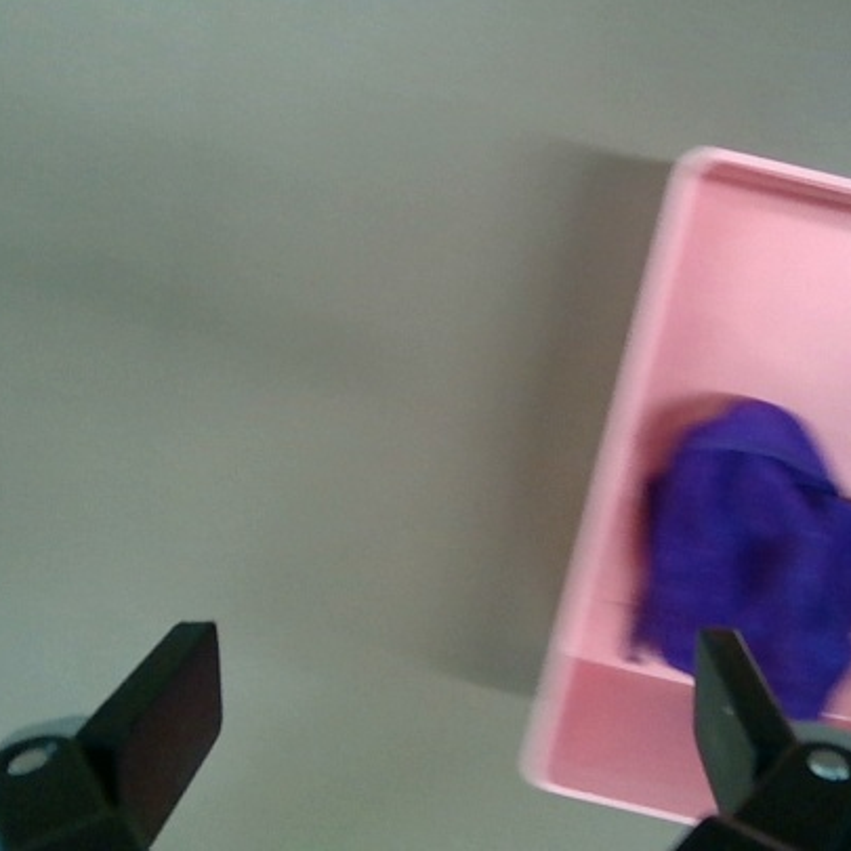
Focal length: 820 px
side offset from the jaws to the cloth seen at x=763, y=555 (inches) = 6 to the right
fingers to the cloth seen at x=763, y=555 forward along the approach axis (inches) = 10
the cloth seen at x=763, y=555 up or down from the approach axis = down
